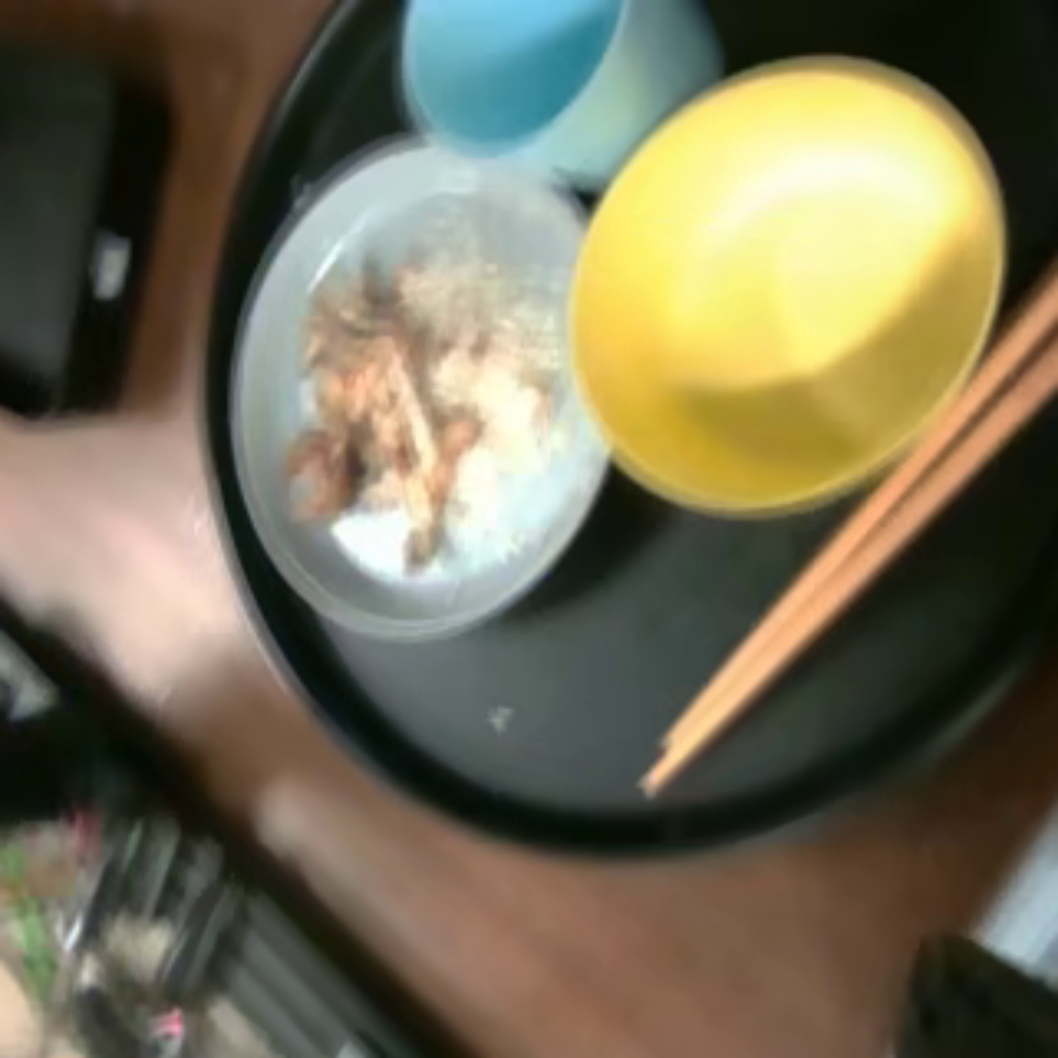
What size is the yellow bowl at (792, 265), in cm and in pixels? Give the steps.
True span ≈ 11.4 cm
Edges: (646, 145), (925, 424)
Span in the image = sqrt((925 - 646)^2 + (424 - 145)^2) = 395 px
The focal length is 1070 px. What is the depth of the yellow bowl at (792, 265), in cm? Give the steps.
Distance from the camera = focal length * true span / span in the image = 1070 * 11.4 / 395 = 30.9 cm
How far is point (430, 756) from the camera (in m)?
0.43
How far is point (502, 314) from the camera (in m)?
0.40
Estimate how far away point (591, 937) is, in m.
0.39
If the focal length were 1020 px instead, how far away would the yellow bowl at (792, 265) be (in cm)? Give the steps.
Distance from the camera = focal length * true span / span in the image = 1020 * 11.4 / 395 = 29.4 cm
